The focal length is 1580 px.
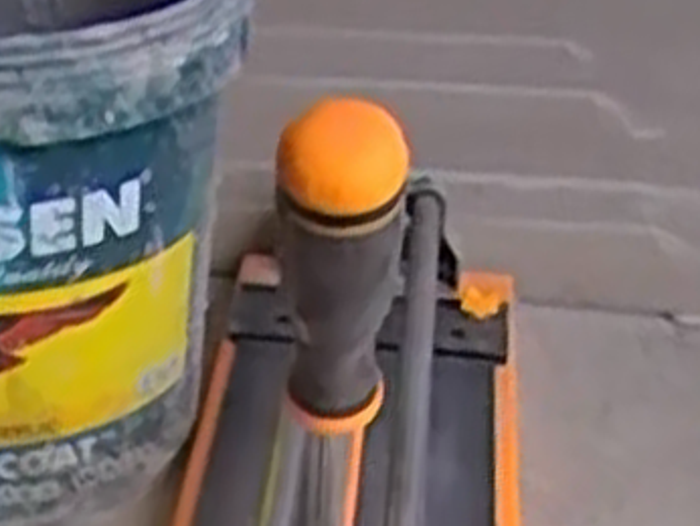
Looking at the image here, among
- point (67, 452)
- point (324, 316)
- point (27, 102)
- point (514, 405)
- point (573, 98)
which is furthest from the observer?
point (573, 98)

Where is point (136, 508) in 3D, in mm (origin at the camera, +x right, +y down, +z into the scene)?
(-125, 145, 917)

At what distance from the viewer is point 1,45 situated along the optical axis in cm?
71.5

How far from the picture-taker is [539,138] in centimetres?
112.7

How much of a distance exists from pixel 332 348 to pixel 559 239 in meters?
0.74

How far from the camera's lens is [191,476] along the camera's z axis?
36.55 inches

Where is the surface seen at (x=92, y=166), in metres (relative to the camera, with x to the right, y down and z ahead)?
(-0.127, -0.047, 0.773)

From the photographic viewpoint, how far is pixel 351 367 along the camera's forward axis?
1.509 ft

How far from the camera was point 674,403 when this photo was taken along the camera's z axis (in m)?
1.06

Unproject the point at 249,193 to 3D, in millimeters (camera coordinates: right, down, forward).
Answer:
(-71, -49, 1118)

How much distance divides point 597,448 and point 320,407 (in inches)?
20.88

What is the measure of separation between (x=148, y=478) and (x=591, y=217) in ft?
1.31

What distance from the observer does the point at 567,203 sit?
45.53 inches

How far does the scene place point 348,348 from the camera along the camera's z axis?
0.45 metres

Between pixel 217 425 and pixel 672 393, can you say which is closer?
pixel 217 425

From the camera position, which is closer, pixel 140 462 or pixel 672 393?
pixel 140 462

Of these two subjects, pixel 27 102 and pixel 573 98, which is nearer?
pixel 27 102

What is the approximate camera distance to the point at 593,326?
1138mm

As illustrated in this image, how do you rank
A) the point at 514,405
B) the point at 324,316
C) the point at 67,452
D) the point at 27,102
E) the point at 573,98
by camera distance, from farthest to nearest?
the point at 573,98, the point at 514,405, the point at 67,452, the point at 27,102, the point at 324,316

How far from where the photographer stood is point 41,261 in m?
0.79

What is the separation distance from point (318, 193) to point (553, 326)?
760 millimetres

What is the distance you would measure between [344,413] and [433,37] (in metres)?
0.69

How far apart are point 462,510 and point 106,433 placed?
0.671 feet
